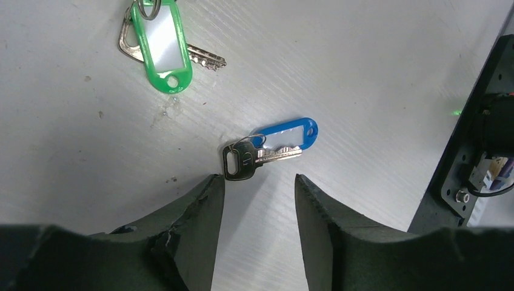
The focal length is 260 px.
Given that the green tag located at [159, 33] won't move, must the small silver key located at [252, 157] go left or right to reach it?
left
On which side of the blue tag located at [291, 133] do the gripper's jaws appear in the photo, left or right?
left
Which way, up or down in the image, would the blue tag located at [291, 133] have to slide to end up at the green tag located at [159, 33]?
up
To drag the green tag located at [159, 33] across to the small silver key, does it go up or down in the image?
down
